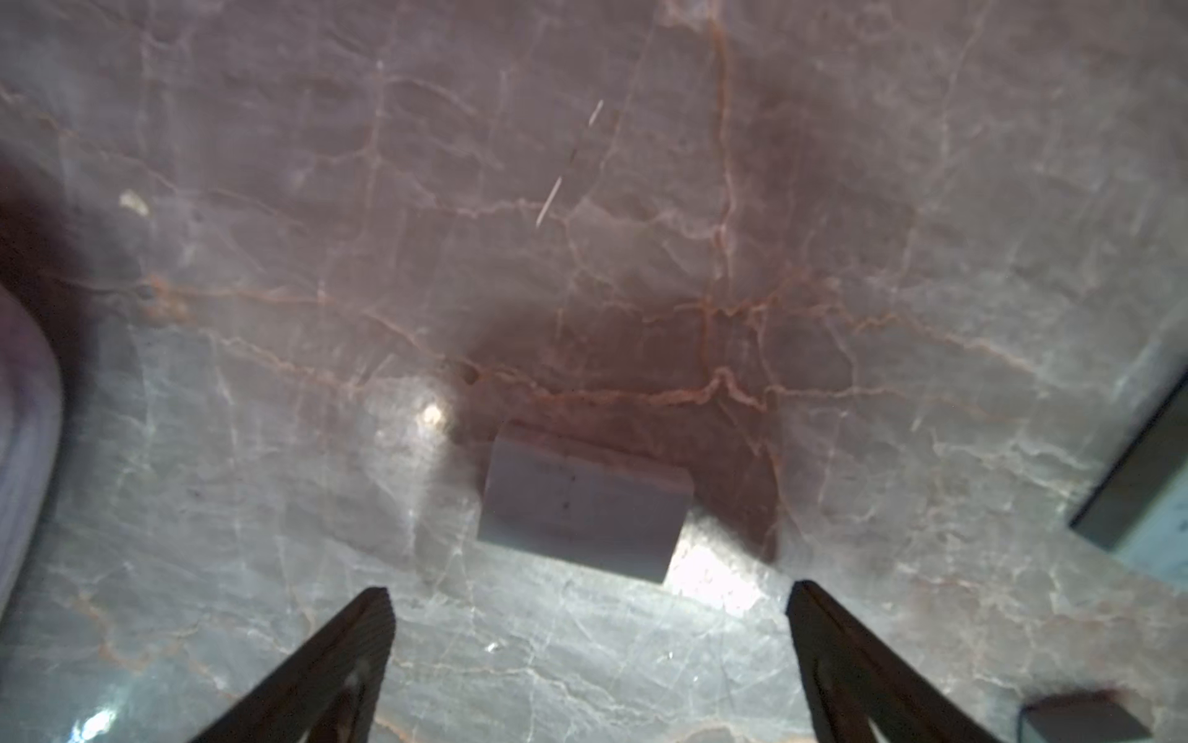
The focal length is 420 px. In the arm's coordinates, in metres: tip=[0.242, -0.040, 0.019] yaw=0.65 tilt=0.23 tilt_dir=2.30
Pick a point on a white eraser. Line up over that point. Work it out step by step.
White eraser: at (581, 508)
Going straight down, the gripper lands at: (590, 568)
Error right in the picture ≈ -0.001 m
Error up in the picture ≈ 0.022 m
Picture right, in the arm's axes = (cos(yaw), sin(yaw)) = (cos(0.65), sin(0.65)) = (0.796, 0.605)
Picture up, in the arm's axes = (-sin(yaw), cos(yaw)) = (-0.605, 0.796)
Move = error right · picture right + error up · picture up = -0.001 · (0.796, 0.605) + 0.022 · (-0.605, 0.796) = (-0.014, 0.017) m
Target = tip + move = (0.242, -0.040) + (-0.014, 0.017) = (0.228, -0.023) m
Length of the move = √((-0.014)² + 0.017²) = 0.022 m
Lined up before the move (within 0.02 m)? 0.022 ≥ 0.02, so no
